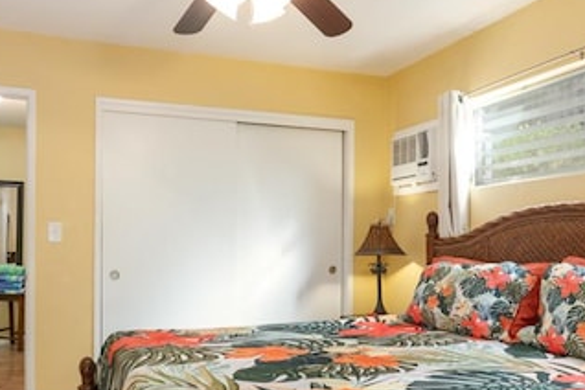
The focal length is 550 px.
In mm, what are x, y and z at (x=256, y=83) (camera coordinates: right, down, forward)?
(-266, -783, 4058)

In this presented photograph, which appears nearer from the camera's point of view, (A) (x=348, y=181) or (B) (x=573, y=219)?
(B) (x=573, y=219)

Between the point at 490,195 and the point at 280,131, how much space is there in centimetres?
157

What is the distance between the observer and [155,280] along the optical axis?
12.1 feet

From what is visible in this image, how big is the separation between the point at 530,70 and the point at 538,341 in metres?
1.51

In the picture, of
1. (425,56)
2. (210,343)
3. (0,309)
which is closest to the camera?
(210,343)

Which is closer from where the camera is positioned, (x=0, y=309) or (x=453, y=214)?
(x=453, y=214)

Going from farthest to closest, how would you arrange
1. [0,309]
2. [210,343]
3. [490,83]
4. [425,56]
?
[0,309]
[425,56]
[490,83]
[210,343]

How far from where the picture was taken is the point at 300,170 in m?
4.21

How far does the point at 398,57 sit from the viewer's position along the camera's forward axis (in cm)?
404

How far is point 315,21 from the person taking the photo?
2.55 m

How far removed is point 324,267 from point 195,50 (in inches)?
71.7

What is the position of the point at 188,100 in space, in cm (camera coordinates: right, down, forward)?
(-72, -64, 385)

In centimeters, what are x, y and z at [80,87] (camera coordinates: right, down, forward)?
(-137, -68, 359)

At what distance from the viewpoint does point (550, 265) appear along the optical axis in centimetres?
252

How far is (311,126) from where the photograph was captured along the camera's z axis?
13.8 feet

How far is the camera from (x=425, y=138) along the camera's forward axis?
3907mm

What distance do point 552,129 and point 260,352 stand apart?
6.52 ft

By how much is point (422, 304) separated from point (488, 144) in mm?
1169

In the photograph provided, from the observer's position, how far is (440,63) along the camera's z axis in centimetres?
386

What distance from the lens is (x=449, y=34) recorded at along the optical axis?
3610 millimetres

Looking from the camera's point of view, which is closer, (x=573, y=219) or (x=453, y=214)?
(x=573, y=219)

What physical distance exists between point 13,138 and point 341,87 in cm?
394
